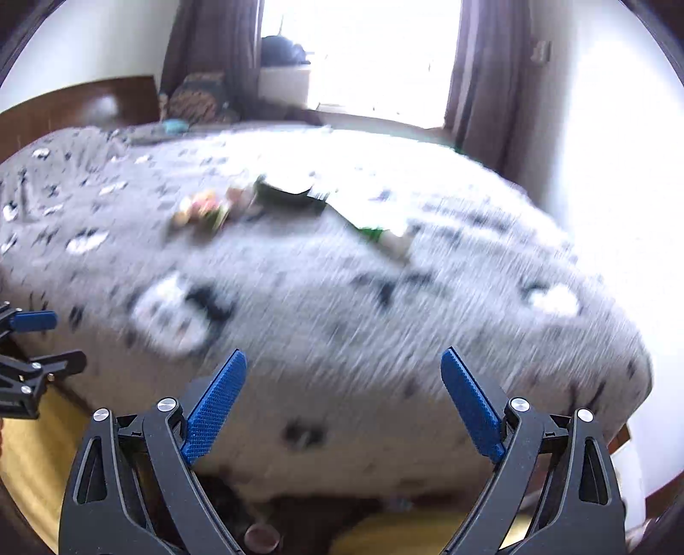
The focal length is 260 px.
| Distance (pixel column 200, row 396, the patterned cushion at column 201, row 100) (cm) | 192.1 |
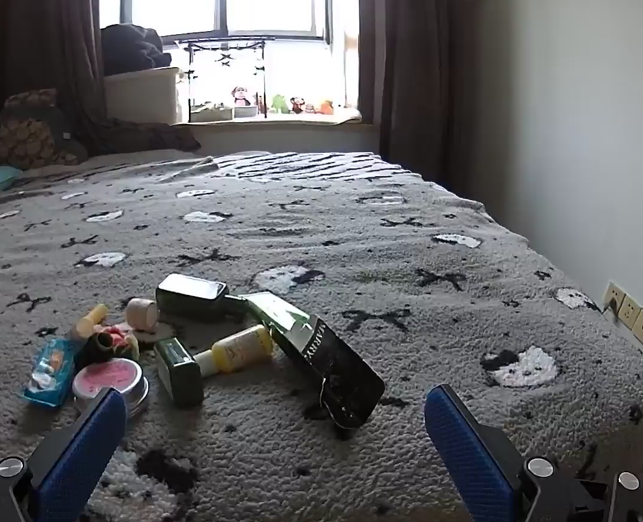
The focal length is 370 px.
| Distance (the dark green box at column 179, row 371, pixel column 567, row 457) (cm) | 34.5 |
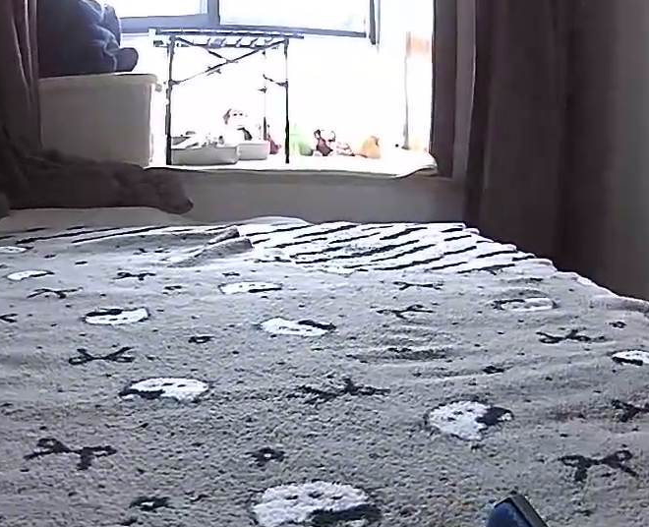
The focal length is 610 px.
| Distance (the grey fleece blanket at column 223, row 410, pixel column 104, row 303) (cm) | 39.0 |
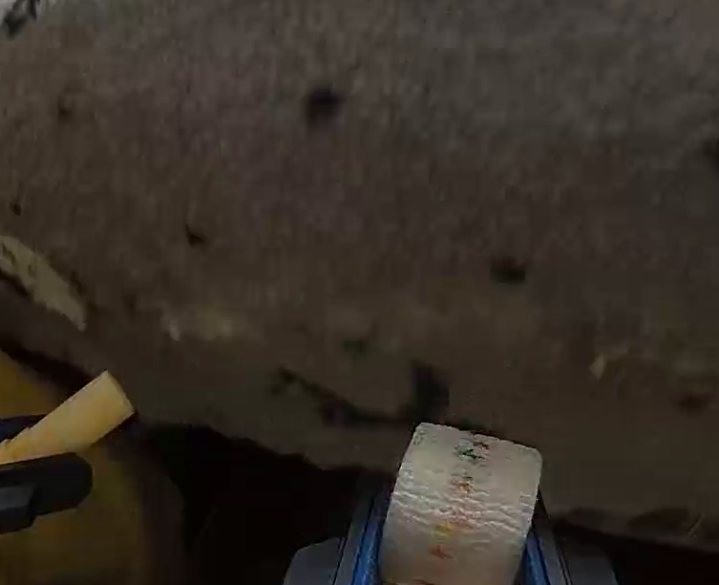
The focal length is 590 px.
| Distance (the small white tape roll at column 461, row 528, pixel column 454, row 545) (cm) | 0.3 |
